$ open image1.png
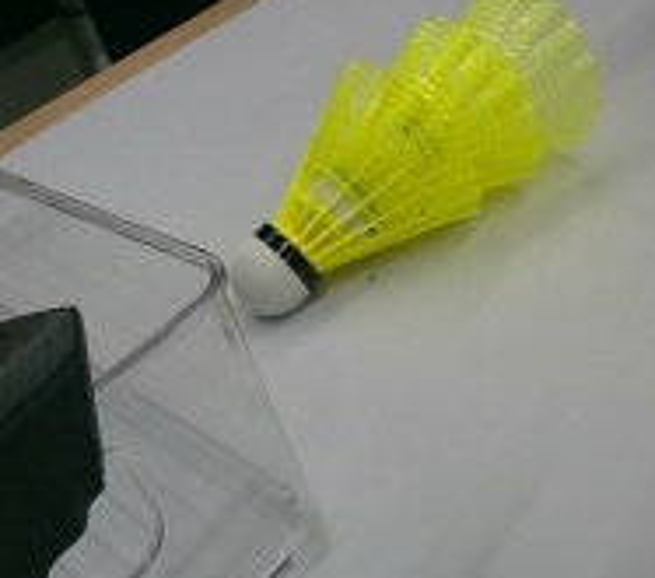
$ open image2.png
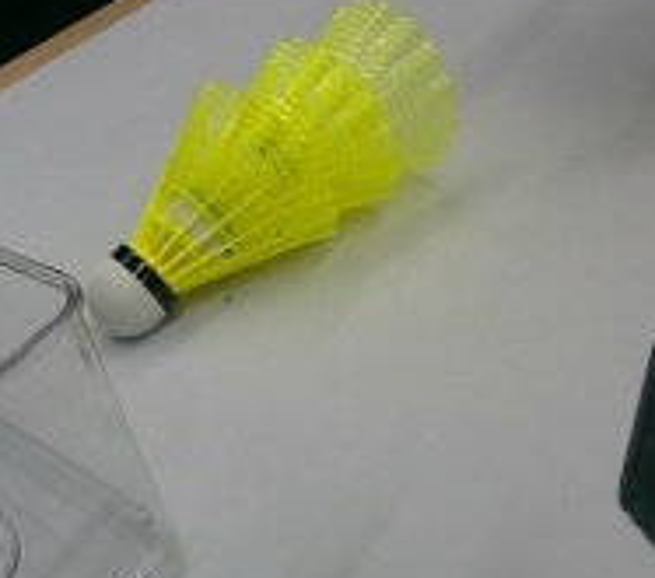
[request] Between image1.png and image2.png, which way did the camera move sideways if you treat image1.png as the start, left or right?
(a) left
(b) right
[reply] b
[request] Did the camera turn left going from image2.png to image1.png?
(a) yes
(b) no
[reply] a
